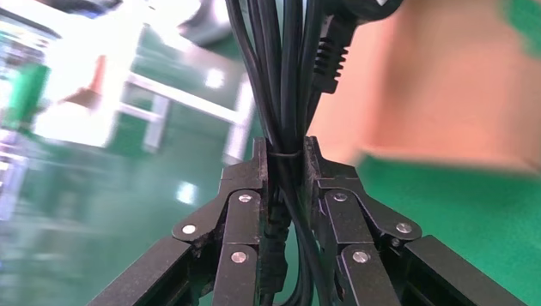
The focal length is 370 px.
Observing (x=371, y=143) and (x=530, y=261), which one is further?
(x=371, y=143)

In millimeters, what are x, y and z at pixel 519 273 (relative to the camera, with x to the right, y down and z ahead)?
(239, 117, 363)

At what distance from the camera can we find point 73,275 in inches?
117.89

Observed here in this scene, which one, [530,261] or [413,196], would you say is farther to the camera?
[413,196]

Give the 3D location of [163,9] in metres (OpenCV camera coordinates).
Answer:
(-0.648, -0.869, 2.230)

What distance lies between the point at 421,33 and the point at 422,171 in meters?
0.181

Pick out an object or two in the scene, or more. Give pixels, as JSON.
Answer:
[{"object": "cord", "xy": [281, 66]}]

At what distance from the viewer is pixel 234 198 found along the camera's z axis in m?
0.121

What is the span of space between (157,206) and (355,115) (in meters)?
2.120

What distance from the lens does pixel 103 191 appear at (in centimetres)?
295.9

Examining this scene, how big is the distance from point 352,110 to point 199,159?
1.785 meters

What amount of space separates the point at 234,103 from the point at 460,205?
1.732 metres

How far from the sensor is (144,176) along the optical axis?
2576 millimetres

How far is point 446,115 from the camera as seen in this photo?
441 millimetres

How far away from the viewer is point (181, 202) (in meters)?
2.234

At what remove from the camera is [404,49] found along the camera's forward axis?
0.489 meters

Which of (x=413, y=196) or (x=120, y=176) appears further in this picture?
(x=120, y=176)

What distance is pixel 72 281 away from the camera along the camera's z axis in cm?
296.7
